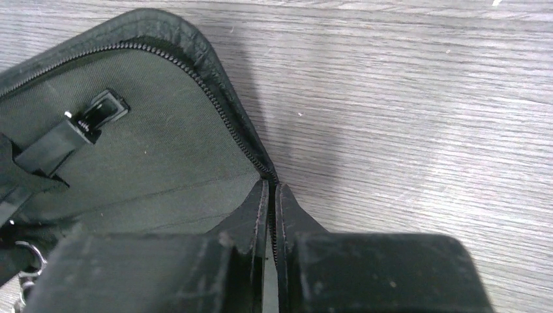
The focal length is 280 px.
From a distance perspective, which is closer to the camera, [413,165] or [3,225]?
[413,165]

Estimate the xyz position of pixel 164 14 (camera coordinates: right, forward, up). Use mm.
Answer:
(-57, 140, 72)

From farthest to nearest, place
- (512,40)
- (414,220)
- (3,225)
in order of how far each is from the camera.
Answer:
(3,225) → (414,220) → (512,40)

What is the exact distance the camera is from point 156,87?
5.63 inches

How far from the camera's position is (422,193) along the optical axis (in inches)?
5.37

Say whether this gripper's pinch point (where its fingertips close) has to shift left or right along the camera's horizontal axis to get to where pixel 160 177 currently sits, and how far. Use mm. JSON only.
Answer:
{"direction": "left", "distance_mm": 66}

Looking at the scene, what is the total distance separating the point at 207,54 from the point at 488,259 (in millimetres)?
169

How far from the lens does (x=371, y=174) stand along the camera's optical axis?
14.0 centimetres

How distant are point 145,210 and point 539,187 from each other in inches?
8.13

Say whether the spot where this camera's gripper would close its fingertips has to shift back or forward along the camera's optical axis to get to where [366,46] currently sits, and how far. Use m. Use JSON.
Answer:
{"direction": "back", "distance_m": 0.022}

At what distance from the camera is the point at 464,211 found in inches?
5.27

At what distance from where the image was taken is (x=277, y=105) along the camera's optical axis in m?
0.143

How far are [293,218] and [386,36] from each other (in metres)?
0.091

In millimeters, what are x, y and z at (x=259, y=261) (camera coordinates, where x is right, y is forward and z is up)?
(-5, 70, -26)

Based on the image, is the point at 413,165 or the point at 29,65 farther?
the point at 29,65

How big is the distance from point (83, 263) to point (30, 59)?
189 millimetres

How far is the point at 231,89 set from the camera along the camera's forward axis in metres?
0.138

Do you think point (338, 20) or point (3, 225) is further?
point (3, 225)

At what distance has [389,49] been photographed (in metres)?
0.126

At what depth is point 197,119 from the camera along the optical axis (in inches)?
5.78

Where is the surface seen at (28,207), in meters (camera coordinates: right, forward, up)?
(-0.164, 0.183, -0.033)

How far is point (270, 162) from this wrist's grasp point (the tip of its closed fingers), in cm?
1.4

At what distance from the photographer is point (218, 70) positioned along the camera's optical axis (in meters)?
0.136

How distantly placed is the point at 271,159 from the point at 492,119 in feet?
0.339

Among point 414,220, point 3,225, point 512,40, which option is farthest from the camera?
point 3,225

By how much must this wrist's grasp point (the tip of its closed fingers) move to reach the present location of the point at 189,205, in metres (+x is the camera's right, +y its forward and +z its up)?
(-0.050, 0.018, -0.012)

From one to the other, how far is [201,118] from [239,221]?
7.4 centimetres
